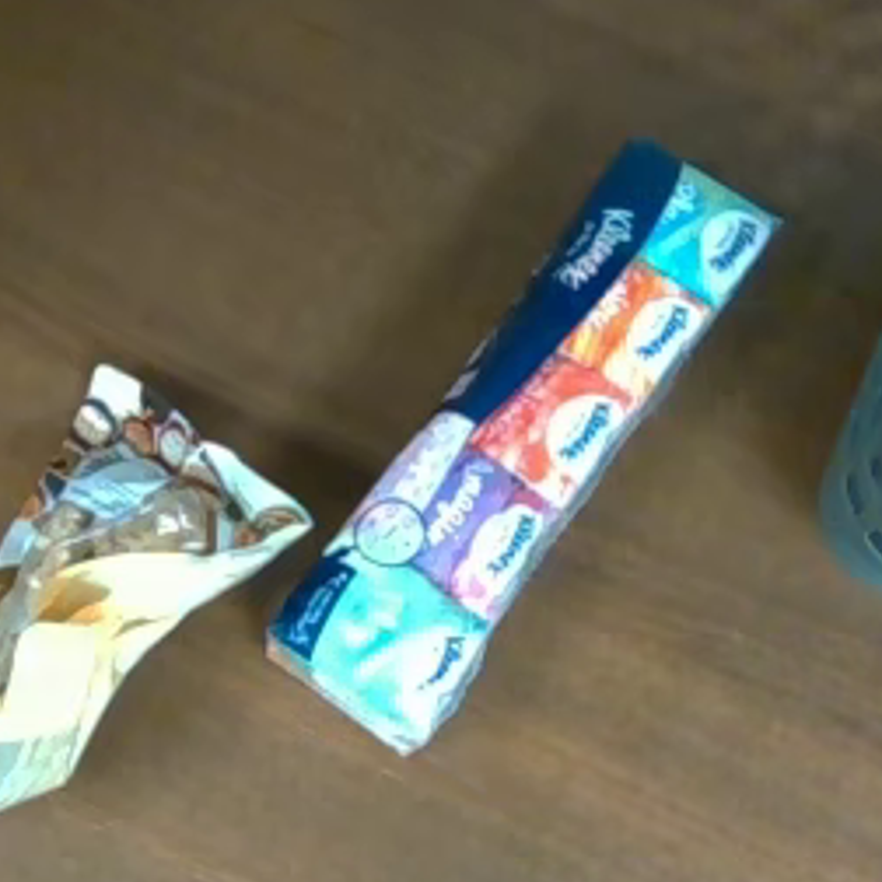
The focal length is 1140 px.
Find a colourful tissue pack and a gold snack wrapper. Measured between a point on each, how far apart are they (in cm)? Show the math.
Colourful tissue pack: at (386, 621), depth: about 41.9 cm
Gold snack wrapper: at (155, 523), depth: about 43.2 cm
Gap across the image: about 9.4 cm
Depth gap = 43.2 - 41.9 = 1.3 cm
Total distance = sqrt(gap across the image^2 + depth gap^2) = sqrt(9.4^2 + 1.3^2) = 9.5 cm
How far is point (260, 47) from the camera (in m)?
0.54
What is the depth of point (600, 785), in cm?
47.1
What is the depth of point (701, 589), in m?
0.49
